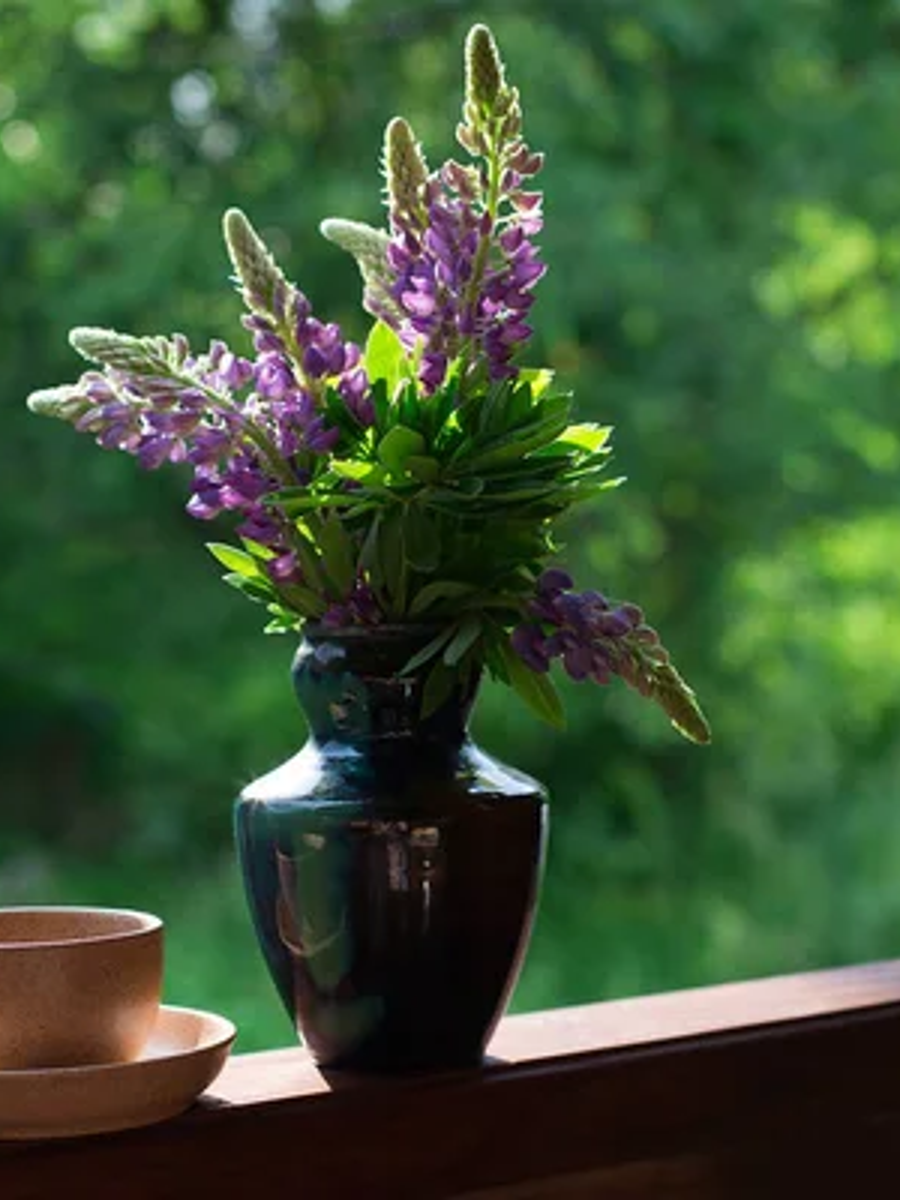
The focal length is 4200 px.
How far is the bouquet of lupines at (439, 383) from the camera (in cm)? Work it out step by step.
Endpoints: (483, 26), (695, 743)
Physical span ≈ 25.5 cm
Span in the image = sqrt((695 - 483)^2 + (743 - 26)^2) = 748 px
Depth = focal length * physical span / span in the image = 4200 * 25.5 / 748 = 143.2 cm
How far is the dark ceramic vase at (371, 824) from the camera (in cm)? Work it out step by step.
Endpoints: (390, 629), (390, 1073)
Physical span ≈ 15.2 cm
Span in the image = 1073 - 629 = 444 px
Depth = focal length * physical span / span in the image = 4200 * 15.2 / 444 = 143.8 cm
